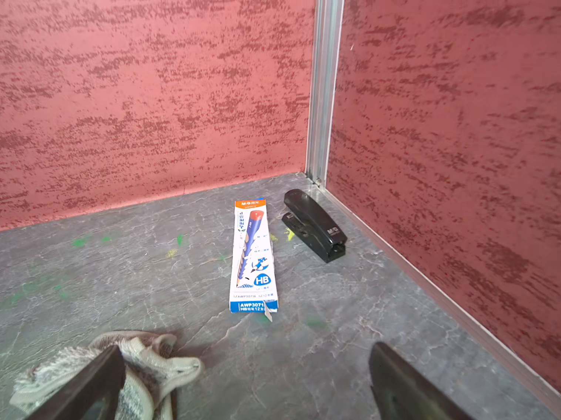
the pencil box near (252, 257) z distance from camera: 0.30 m.
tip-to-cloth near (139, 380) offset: Left 0.08 m, down 0.09 m, forward 0.05 m.
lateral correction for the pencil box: Right 0.01 m.
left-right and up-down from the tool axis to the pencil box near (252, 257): Right 0.01 m, down 0.09 m.
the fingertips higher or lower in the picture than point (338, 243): Lower.
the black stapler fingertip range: 0.25 m.
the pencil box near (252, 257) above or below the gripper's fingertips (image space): Above.
